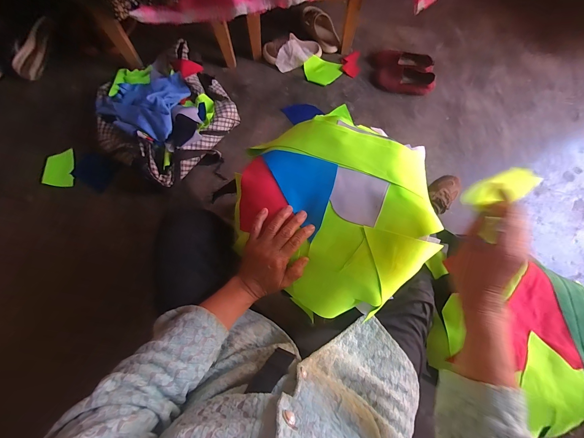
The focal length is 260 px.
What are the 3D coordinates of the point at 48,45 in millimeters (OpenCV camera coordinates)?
(-832, -592, 885)

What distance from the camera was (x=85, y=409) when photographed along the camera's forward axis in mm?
265

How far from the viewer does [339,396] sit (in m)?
0.37

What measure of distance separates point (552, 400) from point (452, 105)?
0.94 meters

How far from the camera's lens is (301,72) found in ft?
3.31

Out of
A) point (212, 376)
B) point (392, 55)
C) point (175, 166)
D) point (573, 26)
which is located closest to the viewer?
point (212, 376)

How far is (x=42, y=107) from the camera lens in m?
0.96

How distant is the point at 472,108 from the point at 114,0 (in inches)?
47.81

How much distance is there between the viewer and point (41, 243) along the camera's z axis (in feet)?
2.97

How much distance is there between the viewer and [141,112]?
2.698ft

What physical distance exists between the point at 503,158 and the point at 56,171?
1.58 metres

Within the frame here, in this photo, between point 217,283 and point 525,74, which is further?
point 525,74

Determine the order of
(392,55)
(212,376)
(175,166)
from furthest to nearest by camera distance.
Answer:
1. (392,55)
2. (175,166)
3. (212,376)

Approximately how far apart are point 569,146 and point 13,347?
2.13 meters

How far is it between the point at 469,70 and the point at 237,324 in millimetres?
1270

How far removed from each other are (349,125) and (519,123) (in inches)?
38.74

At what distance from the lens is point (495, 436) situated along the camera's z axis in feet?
0.91

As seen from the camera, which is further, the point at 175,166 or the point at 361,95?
the point at 361,95

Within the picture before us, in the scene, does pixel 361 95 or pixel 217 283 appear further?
pixel 361 95

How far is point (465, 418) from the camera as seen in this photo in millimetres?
295

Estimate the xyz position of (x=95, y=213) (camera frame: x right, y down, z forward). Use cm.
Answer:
(-70.9, -1.9, 93.7)

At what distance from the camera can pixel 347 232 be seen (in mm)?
427

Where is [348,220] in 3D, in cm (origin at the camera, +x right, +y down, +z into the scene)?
(9.3, 0.3, 43.0)
